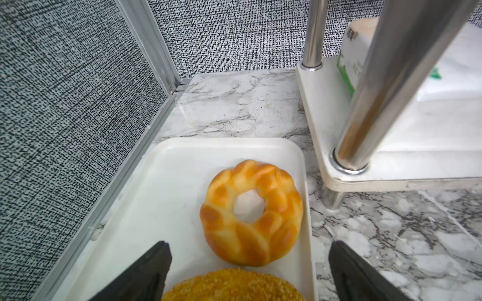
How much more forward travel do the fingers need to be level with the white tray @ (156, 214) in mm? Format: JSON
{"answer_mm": 84}
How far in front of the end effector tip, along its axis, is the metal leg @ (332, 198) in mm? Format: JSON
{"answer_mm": 65}
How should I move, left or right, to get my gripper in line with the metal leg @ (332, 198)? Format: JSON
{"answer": "right"}
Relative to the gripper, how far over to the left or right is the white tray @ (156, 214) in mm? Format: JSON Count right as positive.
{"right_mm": -105}
